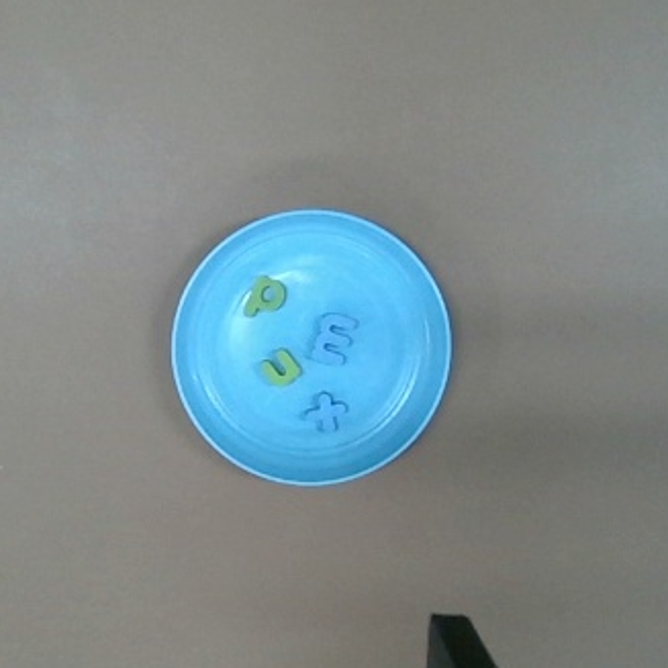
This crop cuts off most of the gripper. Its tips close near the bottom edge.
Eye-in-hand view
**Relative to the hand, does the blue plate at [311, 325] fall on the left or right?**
right

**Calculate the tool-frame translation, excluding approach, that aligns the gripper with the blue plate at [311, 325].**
right: 0.060 meters, up: 0.050 meters

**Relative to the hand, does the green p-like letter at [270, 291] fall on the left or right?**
right

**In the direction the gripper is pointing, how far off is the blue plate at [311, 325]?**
0.428 meters

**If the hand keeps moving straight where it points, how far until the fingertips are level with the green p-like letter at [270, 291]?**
0.427 meters

